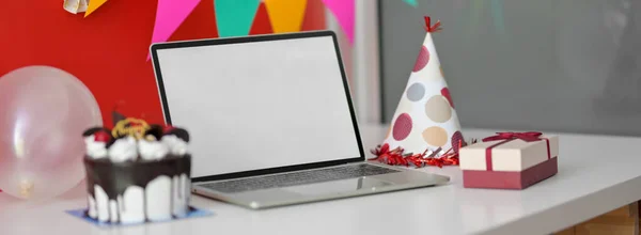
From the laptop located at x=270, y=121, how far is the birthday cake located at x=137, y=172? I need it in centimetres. 36 cm
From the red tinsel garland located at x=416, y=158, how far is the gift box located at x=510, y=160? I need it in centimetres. 25 cm
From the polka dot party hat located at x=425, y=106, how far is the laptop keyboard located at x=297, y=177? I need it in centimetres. 26 cm
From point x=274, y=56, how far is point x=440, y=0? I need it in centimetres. 61 cm
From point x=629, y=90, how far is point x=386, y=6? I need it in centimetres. 51 cm
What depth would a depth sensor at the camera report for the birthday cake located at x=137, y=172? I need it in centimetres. 144 cm
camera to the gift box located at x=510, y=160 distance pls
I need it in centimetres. 160 cm
